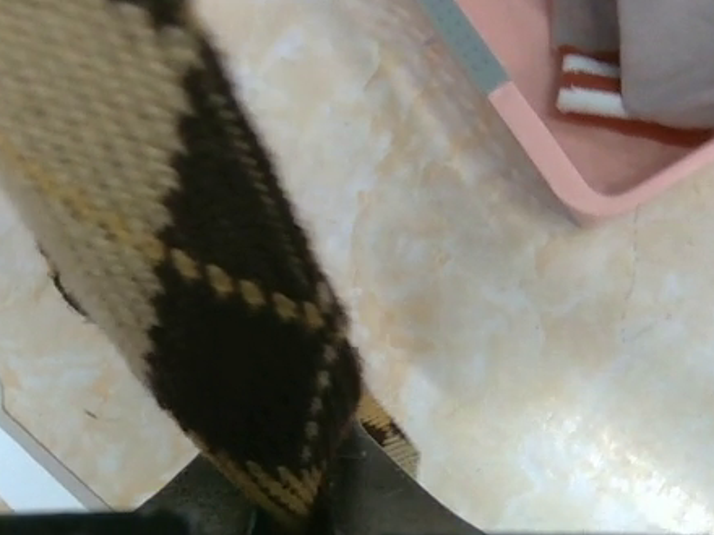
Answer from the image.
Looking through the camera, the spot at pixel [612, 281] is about 33.4 cm away.
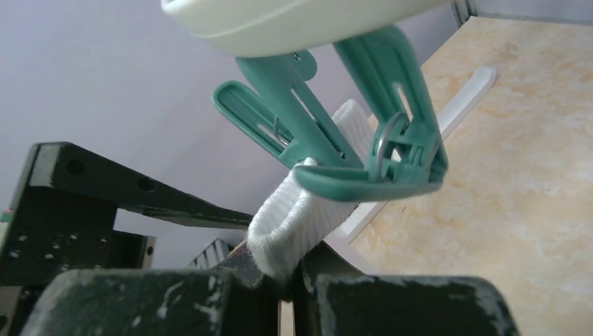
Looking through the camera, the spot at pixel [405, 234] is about 43.2 cm away.
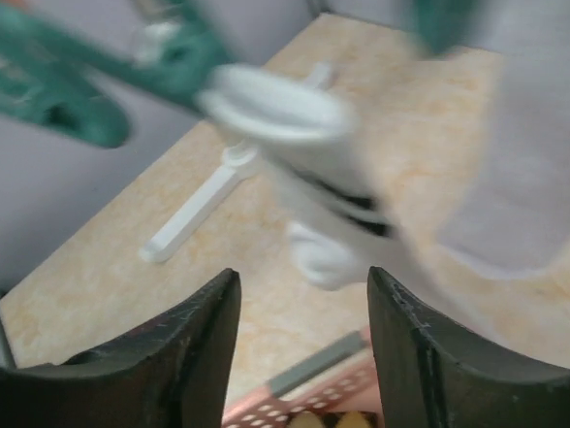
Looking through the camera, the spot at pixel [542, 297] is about 34.2 cm away.
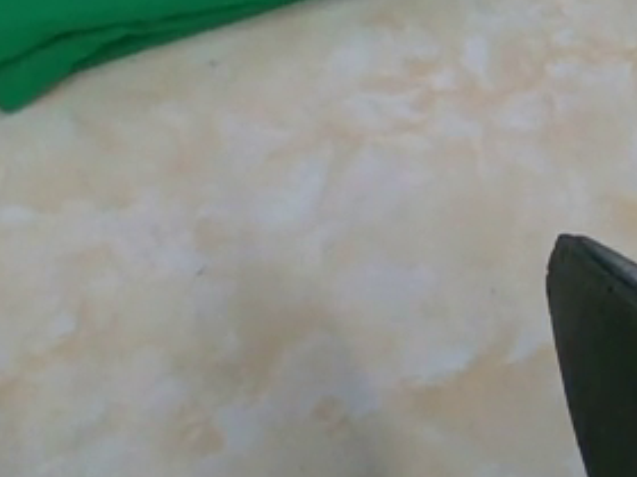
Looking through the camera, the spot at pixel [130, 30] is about 25.1 cm away.
